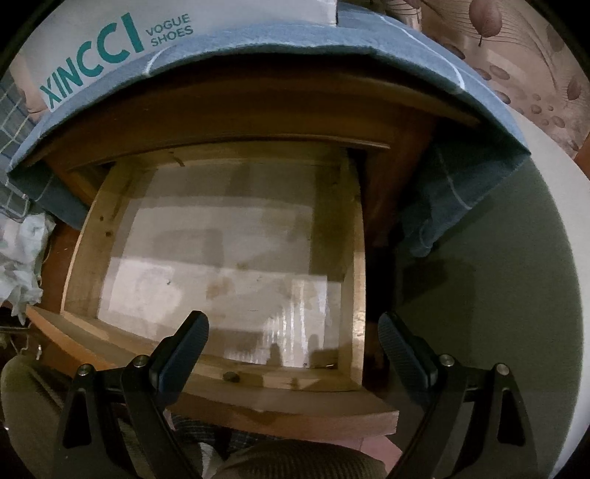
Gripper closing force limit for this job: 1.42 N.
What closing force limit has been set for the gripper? 1.42 N
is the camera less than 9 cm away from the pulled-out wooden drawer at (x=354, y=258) No
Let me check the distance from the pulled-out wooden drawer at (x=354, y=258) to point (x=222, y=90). 16.1 cm
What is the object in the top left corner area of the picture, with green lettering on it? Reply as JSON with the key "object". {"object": "white shoe box"}
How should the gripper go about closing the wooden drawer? Push its front panel gently and evenly inward, keeping the fingers clear of the gap.
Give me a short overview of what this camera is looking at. The camera looks down past two black gripper fingers at a piece of wooden furniture indoors. Blue cloth is draped over its top, with a white printed item resting on it. Fabric with leaf shapes and a pale rounded surface can be seen to the right.
